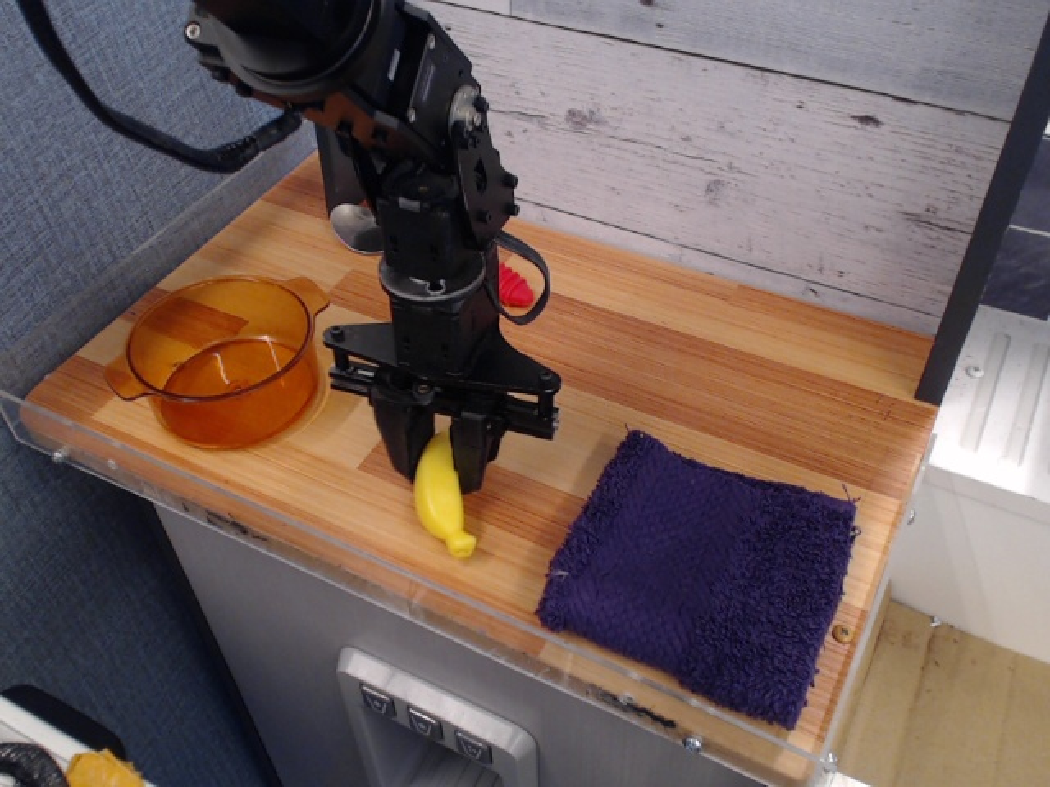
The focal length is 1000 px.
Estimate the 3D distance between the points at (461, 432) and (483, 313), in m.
0.049
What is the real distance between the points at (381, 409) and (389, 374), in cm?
1.5
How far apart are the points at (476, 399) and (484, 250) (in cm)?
7.0
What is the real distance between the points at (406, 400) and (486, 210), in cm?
9.9
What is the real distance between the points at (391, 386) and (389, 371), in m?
0.006
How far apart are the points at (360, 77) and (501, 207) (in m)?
0.105
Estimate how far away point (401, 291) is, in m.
0.363
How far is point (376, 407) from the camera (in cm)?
41.8
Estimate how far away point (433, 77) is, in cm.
29.8
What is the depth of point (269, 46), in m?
0.249
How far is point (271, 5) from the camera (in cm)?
22.2
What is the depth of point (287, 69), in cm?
24.7
